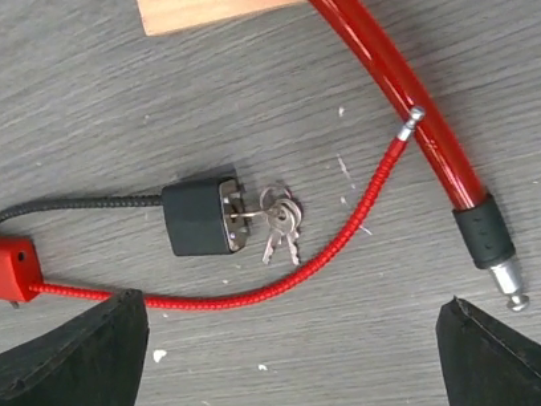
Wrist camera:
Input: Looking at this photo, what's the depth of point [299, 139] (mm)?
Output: 247 millimeters.
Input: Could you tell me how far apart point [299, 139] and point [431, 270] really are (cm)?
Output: 8 centimeters.
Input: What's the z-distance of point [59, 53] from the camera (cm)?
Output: 28 centimeters.
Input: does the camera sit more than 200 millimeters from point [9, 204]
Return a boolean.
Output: True
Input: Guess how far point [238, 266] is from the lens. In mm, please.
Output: 279 millimeters.
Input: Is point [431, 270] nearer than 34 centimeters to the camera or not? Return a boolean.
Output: True
